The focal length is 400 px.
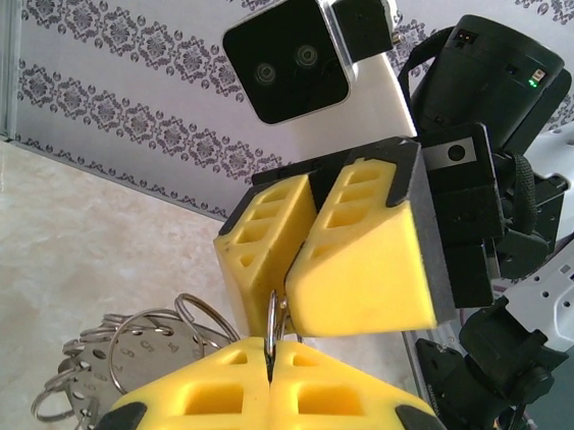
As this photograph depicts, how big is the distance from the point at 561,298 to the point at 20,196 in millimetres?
638

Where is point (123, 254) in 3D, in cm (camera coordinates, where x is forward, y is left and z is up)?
(49.7, 20.6, -5.0)

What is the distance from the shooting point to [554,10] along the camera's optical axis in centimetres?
56.8

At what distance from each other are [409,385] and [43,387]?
0.396m

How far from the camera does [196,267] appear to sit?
52.8cm

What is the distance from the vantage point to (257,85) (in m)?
0.162

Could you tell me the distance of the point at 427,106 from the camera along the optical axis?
0.692ft

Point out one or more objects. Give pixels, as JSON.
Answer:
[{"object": "top ring", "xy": [274, 319]}]

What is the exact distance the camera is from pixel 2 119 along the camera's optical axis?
66.4 cm

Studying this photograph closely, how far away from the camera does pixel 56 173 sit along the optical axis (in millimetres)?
586

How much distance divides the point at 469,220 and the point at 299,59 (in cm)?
8.7

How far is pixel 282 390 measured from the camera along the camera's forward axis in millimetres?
68

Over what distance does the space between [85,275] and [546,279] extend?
48.8cm

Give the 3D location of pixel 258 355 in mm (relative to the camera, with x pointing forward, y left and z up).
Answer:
(82, 6, -29)

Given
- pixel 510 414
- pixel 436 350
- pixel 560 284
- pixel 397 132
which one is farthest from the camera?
pixel 436 350

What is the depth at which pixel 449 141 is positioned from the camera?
0.153 m

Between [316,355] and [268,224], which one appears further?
[268,224]

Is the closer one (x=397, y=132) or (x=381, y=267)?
(x=381, y=267)
